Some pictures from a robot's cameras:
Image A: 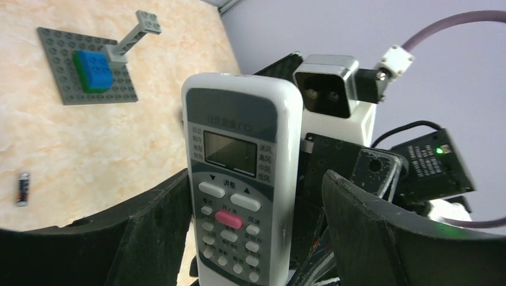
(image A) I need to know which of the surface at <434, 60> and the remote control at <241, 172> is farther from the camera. The surface at <434, 60>.
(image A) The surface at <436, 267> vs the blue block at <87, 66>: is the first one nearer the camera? Yes.
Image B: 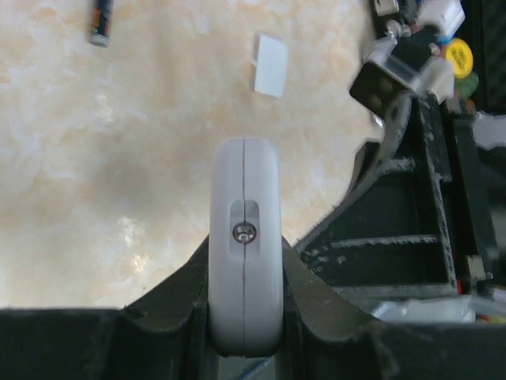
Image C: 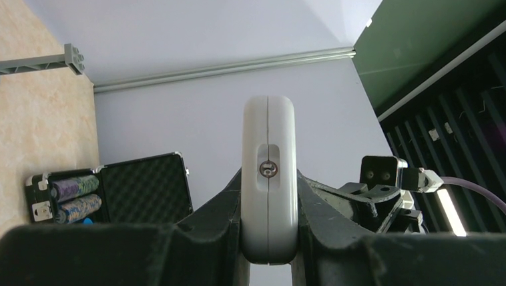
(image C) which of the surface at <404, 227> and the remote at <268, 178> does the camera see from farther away I think the surface at <404, 227>.
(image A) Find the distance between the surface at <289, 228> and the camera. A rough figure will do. 121 mm.
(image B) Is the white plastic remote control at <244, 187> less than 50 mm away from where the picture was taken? No.
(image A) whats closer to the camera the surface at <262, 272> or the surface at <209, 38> The surface at <262, 272>, by the look of it.
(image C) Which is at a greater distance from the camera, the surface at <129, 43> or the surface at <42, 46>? The surface at <129, 43>, by depth.
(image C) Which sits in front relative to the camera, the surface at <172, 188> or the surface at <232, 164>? The nearer one is the surface at <172, 188>.
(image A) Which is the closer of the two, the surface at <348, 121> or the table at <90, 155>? It looks like the surface at <348, 121> is nearer.
